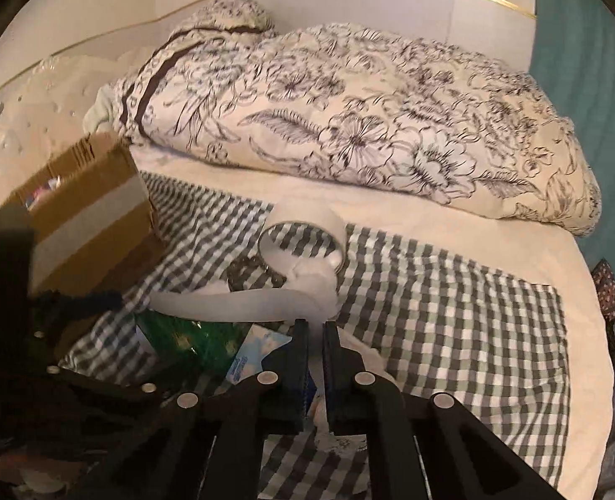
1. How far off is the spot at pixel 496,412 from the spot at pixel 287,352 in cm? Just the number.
18.8
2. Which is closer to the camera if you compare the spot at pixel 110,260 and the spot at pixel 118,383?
spot at pixel 118,383
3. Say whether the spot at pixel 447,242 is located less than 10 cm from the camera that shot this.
No
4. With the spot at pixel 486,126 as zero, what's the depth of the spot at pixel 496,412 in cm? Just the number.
-15.7
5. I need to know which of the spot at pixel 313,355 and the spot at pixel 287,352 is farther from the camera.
spot at pixel 313,355
